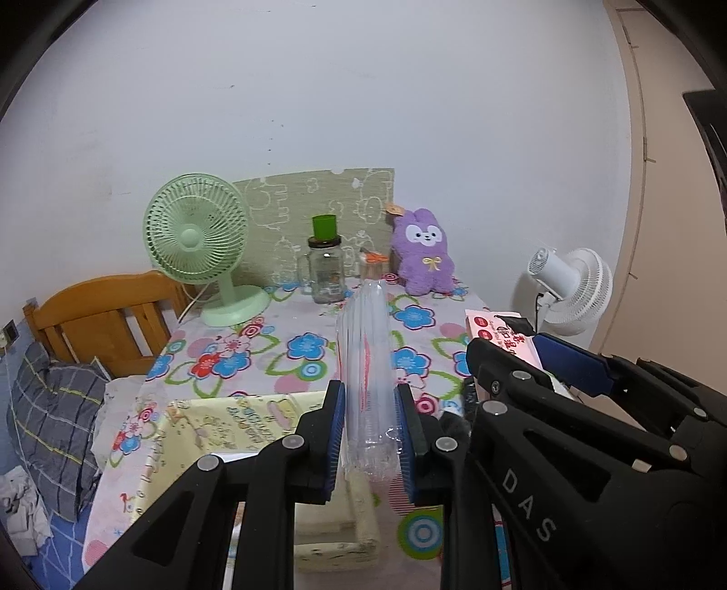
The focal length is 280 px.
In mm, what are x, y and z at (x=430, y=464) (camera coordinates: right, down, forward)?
(19, 43, 72)

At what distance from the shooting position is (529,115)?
22.15 inches

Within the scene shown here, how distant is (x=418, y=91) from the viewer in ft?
1.69

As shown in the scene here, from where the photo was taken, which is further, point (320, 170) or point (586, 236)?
point (586, 236)

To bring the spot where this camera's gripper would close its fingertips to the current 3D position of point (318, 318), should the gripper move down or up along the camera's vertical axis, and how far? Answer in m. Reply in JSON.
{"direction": "up", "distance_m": 0.033}

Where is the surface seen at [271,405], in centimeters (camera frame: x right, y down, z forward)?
(-9.0, 8.3, 24.8)

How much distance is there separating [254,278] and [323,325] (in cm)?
29.2

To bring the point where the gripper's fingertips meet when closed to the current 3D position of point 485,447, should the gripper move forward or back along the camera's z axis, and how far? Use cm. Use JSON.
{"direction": "back", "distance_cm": 6.8}

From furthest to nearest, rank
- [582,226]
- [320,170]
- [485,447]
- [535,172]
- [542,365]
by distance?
[582,226] > [535,172] > [320,170] > [542,365] > [485,447]

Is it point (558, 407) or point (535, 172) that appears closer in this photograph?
point (558, 407)

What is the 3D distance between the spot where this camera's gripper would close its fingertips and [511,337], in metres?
0.08

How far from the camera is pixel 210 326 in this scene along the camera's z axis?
1.784ft

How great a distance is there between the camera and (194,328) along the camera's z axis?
1.768 feet

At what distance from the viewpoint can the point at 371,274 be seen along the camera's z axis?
667 mm

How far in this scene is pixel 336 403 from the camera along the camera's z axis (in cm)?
10.1

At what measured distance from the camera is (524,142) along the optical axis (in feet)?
2.00

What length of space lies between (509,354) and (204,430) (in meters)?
0.30

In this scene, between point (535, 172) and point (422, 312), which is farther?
point (535, 172)

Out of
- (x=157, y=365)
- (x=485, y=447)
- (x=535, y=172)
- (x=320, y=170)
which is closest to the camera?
(x=485, y=447)

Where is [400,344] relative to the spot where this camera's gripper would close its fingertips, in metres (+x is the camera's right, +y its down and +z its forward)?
(0.058, 0.011, 0.347)

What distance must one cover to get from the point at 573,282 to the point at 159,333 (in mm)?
1233

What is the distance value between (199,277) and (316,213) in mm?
323

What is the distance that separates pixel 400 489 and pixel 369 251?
53.1 cm

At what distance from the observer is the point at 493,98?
53.3 cm

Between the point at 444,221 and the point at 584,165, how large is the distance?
0.64 meters

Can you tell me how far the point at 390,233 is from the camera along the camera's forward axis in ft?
2.31

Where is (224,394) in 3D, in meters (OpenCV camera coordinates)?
(-0.216, 0.117, 0.377)
